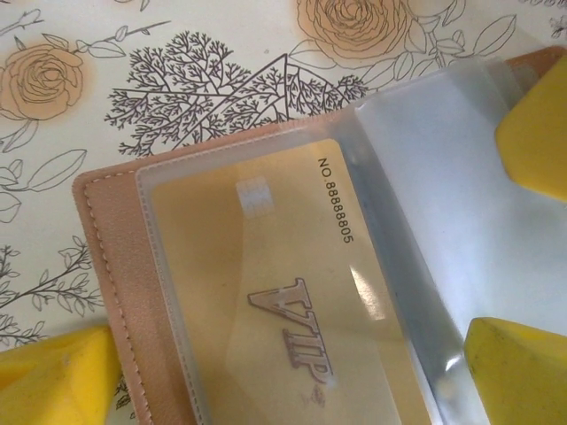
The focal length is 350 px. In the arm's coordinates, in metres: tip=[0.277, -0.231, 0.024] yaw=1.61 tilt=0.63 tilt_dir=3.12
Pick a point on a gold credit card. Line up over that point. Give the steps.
Gold credit card: pixel (266, 292)
Going straight down, the gripper lands at: (292, 338)
Offset right in the picture ≈ -0.007 m
Offset up in the picture ≈ 0.013 m
Picture right, in the arm's axes = (cos(yaw), sin(yaw)) = (cos(1.61), sin(1.61)) = (-0.039, 0.999)
Picture up, in the arm's axes = (-sin(yaw), cos(yaw)) = (-0.999, -0.039)
Move = offset right · picture right + offset up · picture up = -0.007 · (-0.039, 0.999) + 0.013 · (-0.999, -0.039) = (-0.013, -0.007) m
Target = tip + move = (0.277, -0.231) + (-0.013, -0.007) = (0.264, -0.238) m
Length of the move = √((-0.013)² + (-0.007)²) = 0.015 m
Lined up already (within 0.02 m)? 0.015 < 0.02, so yes
